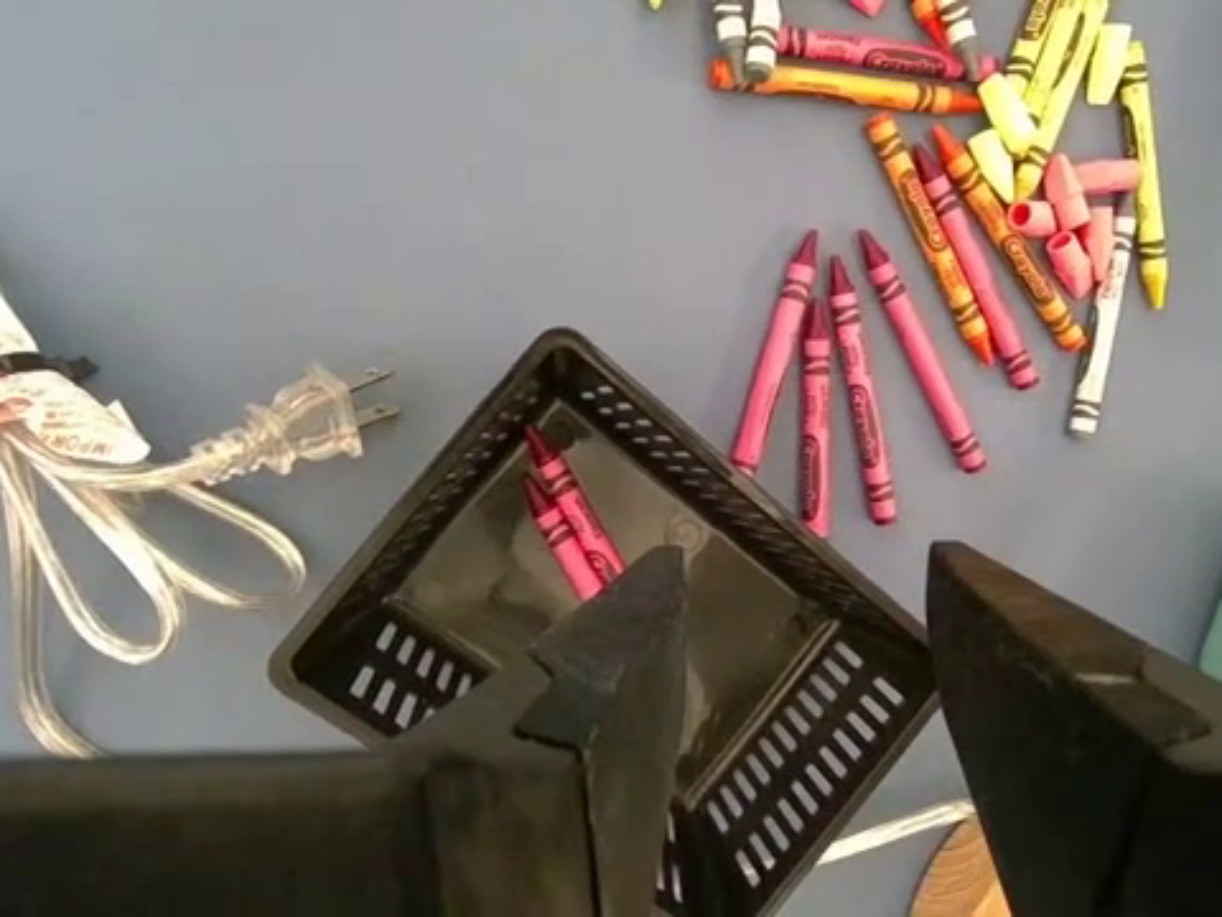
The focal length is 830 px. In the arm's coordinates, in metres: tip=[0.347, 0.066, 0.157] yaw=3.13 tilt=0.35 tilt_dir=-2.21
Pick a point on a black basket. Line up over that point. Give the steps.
Black basket: pixel (810, 661)
Where the gripper would land: (649, 477)
Offset right in the image ~ 0.055 m
Offset up in the image ~ -0.064 m
Image right, in the arm's axes = (cos(yaw), sin(yaw)) = (cos(3.13), sin(3.13)) = (-1.000, 0.012)
Image up, in the arm's axes = (-sin(yaw), cos(yaw)) = (-0.012, -1.000)
Move = offset right * image right + offset up * image up = 0.055 * (-1.000, 0.012) + (-0.064) * (-0.012, -1.000) = (-0.054, 0.065) m
Goal = tip + move = (0.347, 0.066) + (-0.054, 0.065) = (0.293, 0.131) m
Length of the move = sqrt((-0.054)**2 + 0.065**2) = 0.085 m
Lined up to begin with (within 0.02 m)? 0.085 >= 0.02, so no
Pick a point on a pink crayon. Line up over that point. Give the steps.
Pink crayon: pixel (877, 263)
Where the gripper would land: (649, 477)
Offset right in the image ~ 0.074 m
Offset up in the image ~ 0.070 m
Image right, in the arm's axes = (cos(yaw), sin(yaw)) = (cos(3.13), sin(3.13)) = (-1.000, 0.012)
Image up, in the arm's axes = (-sin(yaw), cos(yaw)) = (-0.012, -1.000)
Move = offset right * image right + offset up * image up = 0.074 * (-1.000, 0.012) + 0.070 * (-0.012, -1.000) = (-0.075, -0.069) m
Goal = tip + move = (0.347, 0.066) + (-0.075, -0.069) = (0.272, -0.003) m
Length of the move = sqrt((-0.075)**2 + (-0.069)**2) = 0.102 m
Lined up to begin with (within 0.02 m)? 0.102 >= 0.02, so no
